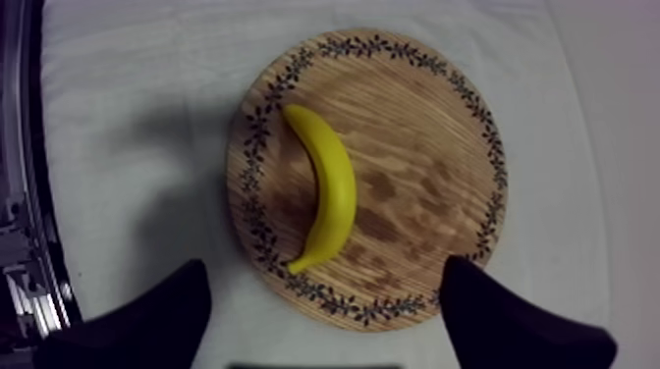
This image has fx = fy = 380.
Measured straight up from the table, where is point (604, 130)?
Measured up from the table, point (604, 130) is at 0.9 inches.

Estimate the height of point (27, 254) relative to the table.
Measured up from the table, point (27, 254) is at 0.6 inches.

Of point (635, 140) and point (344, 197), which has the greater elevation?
The one that's higher is point (635, 140).

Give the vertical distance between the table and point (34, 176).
Measured up from the table, point (34, 176) is at 0.0 inches.

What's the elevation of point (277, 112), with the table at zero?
Relative to the table, the height of point (277, 112) is 0.0 inches.

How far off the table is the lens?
The lens's height over the table is 13.2 inches.

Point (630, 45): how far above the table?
Relative to the table, the height of point (630, 45) is 2.9 inches.

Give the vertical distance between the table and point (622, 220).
Measured up from the table, point (622, 220) is at 1.1 inches.

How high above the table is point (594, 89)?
Point (594, 89) is 0.8 inches above the table.

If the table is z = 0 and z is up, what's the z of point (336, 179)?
Point (336, 179) is 1.2 inches above the table.

